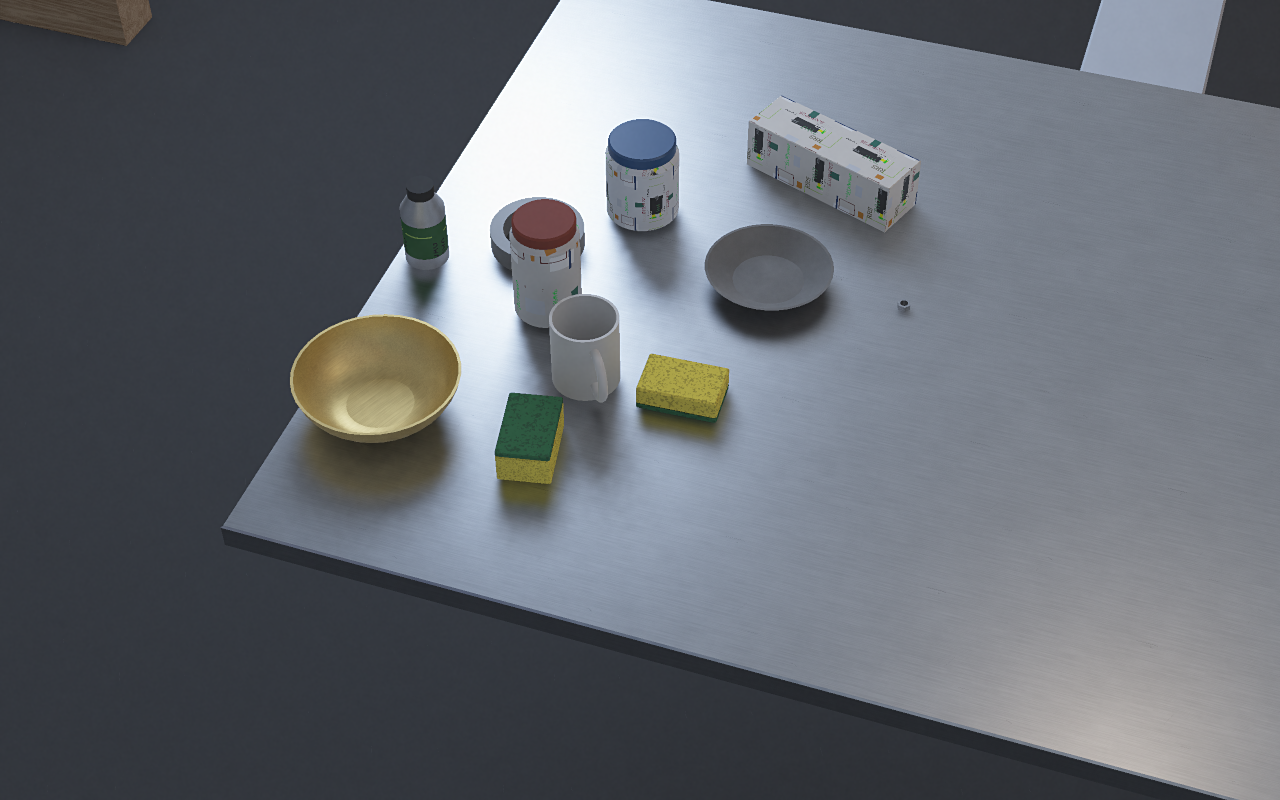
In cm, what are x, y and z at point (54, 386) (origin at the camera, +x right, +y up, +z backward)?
(-98.8, 2.3, -328.0)

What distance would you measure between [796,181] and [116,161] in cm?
188.6

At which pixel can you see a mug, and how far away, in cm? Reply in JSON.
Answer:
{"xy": [585, 347], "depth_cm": 195.6}

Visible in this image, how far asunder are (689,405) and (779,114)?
17.31 inches

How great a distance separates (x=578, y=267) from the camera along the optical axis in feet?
6.727

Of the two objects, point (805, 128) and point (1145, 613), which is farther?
point (805, 128)

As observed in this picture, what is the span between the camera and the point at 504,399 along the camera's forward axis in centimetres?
201.3

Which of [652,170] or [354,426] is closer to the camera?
[354,426]

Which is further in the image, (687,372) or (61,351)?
(61,351)

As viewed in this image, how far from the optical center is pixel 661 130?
2157 millimetres

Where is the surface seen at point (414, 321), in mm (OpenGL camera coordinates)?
(-235, 82, -2028)

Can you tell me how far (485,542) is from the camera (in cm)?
187.9

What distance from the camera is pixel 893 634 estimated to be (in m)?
1.799

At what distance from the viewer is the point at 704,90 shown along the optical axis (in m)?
2.380

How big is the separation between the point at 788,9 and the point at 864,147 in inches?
75.35

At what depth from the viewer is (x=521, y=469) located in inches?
75.53

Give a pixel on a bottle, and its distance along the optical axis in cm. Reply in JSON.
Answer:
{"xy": [424, 225], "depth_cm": 210.8}

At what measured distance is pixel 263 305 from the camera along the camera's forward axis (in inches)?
134.54

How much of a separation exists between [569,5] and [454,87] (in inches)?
54.38
